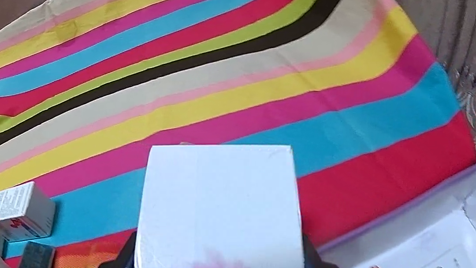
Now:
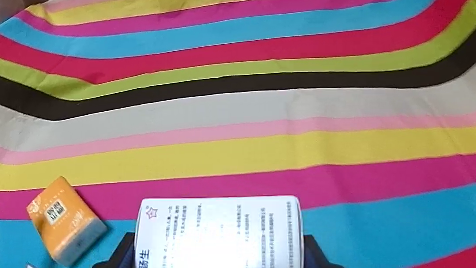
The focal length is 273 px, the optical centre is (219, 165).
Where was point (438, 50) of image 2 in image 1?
[300, 7]
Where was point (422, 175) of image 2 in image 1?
[264, 116]
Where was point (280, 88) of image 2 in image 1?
[144, 81]
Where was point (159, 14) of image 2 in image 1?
[58, 45]
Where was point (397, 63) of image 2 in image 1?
[260, 30]
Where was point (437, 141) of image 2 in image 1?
[288, 84]
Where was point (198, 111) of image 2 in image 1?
[80, 116]
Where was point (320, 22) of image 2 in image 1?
[191, 15]
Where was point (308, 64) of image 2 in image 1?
[174, 55]
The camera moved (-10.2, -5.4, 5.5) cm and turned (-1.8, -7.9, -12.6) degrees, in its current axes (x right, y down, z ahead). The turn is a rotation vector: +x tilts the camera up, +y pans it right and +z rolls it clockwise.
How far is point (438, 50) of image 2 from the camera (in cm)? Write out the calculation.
In image 1: (300, 7)
Lens distortion: too large to triangulate
Depth by eye ≈ 29.8 cm
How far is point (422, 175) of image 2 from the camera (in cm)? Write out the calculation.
In image 1: (264, 116)
Lens distortion: too large to triangulate
Depth by eye ≈ 21.0 cm
